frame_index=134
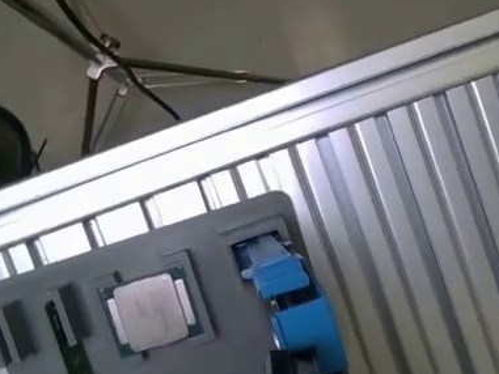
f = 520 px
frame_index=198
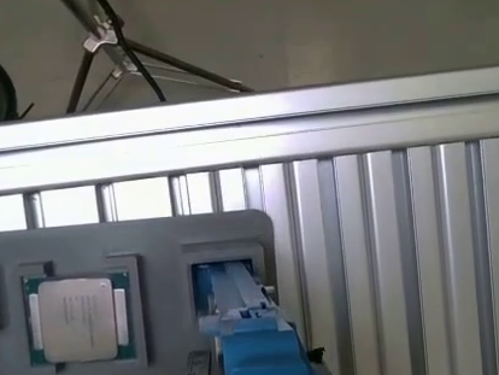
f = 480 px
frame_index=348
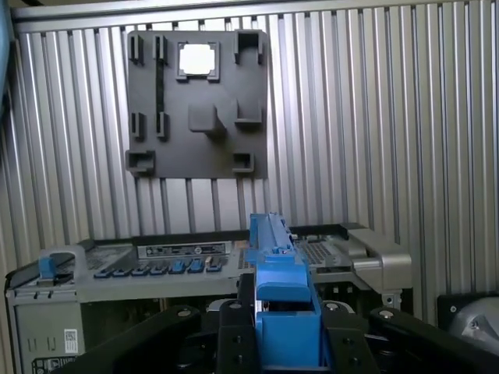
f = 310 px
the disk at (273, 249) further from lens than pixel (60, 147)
No
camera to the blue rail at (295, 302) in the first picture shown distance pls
That's 18.8 centimeters.
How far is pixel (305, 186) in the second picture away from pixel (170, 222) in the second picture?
Roughly 7.5 centimeters.
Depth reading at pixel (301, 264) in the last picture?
Its depth is about 12.2 centimeters.
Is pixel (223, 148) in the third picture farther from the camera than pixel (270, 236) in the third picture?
Yes
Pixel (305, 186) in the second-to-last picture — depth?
The camera is 26.1 centimeters from pixel (305, 186) in the second-to-last picture.
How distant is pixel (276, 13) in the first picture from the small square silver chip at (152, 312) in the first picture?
About 95.8 centimeters, straight-line.
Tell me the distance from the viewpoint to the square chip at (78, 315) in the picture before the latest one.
Roughly 23.1 centimeters.
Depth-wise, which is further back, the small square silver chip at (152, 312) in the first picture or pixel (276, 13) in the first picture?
I think pixel (276, 13) in the first picture.
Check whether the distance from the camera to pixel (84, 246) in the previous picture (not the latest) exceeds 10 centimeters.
Yes
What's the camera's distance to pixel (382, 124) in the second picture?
I'd say 26.5 centimeters.
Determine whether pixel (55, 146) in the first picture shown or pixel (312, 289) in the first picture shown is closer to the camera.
Should be pixel (312, 289) in the first picture shown.
